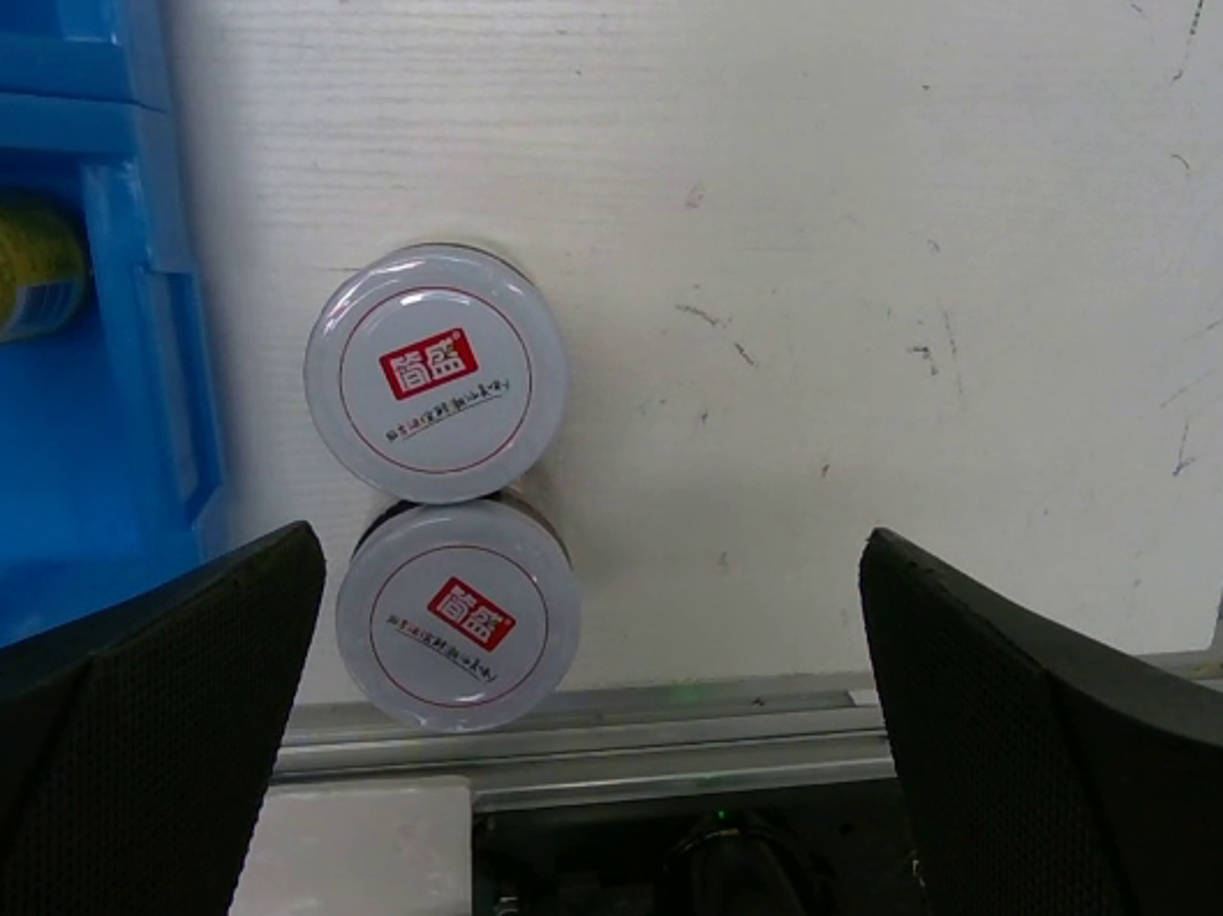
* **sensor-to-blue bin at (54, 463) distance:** 29.1cm.
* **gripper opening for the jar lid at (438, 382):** 6.1cm.
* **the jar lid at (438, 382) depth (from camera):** 21.2cm.
